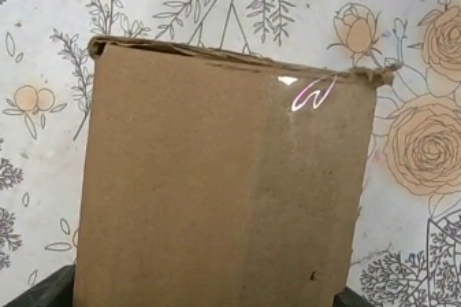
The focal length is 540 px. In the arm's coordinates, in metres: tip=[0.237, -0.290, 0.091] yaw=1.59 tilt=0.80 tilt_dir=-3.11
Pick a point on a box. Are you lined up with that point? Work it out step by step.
Box: pixel (226, 156)
Where the gripper would land if lowered vertically: (193, 278)
Gap right in the image: about 0.008 m
Gap up in the image: about 0.033 m
Image right, in the arm's axes = (cos(yaw), sin(yaw)) = (cos(1.59), sin(1.59)) = (-0.019, 1.000)
Image up, in the arm's axes = (-sin(yaw), cos(yaw)) = (-1.000, -0.019)
Move = gap right * image right + gap up * image up = 0.008 * (-0.019, 1.000) + 0.033 * (-1.000, -0.019) = (-0.033, 0.007) m
New position = tip + move = (0.237, -0.290) + (-0.033, 0.007) = (0.204, -0.283) m
Length of the move = sqrt((-0.033)^2 + 0.007^2) = 0.034 m
Lined up (within 0.02 m)? 0.034 >= 0.02, so no
